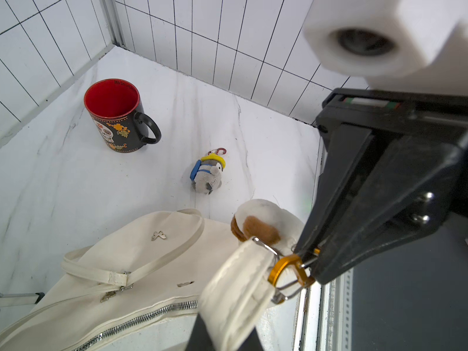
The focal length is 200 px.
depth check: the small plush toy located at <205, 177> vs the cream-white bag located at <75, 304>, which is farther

the small plush toy

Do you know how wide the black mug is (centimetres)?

9.6 centimetres

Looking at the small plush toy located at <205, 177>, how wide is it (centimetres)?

6.2 centimetres

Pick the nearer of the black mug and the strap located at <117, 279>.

the strap

